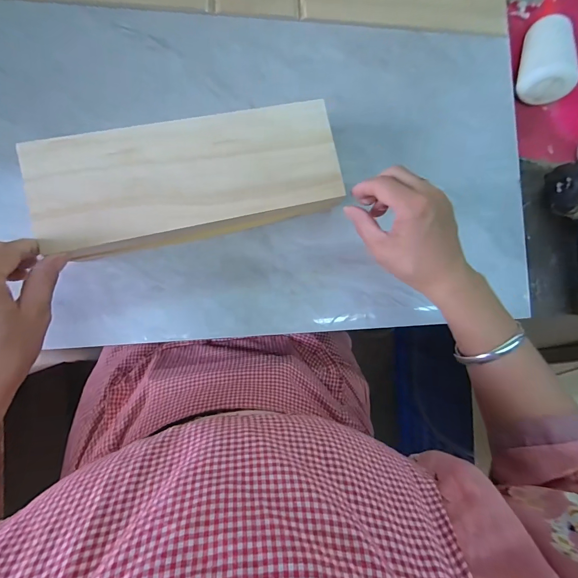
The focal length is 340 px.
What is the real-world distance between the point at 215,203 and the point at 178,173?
0.043 m

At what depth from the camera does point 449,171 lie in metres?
0.411

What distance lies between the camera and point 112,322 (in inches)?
14.75

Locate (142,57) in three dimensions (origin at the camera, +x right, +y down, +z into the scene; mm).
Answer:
(-166, -263, 385)

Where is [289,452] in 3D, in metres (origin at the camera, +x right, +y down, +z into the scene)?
(0.001, 0.094, 0.203)

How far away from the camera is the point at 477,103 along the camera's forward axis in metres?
0.405

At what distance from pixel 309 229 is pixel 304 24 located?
244mm

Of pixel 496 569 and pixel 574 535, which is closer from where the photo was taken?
pixel 496 569

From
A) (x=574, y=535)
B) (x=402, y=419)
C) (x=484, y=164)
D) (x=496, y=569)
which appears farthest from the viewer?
(x=402, y=419)

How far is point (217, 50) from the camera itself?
0.383 metres

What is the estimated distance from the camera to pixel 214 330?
0.386 meters

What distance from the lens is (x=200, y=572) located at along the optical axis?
14.5 cm

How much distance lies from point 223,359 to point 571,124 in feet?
1.880

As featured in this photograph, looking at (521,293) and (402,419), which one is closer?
(521,293)

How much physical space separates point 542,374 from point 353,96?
0.356 m

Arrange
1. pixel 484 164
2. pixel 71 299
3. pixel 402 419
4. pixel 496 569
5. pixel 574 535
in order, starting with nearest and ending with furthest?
1. pixel 496 569
2. pixel 574 535
3. pixel 71 299
4. pixel 484 164
5. pixel 402 419

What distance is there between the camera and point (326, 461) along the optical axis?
0.671ft

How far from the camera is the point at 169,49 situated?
38.5 centimetres

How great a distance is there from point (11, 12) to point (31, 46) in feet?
0.131

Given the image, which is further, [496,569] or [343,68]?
[343,68]

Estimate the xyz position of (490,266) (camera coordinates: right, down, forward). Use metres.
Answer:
(0.253, -0.029, 0.418)

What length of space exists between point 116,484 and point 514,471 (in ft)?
0.994

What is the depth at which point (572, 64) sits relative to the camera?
0.389 meters
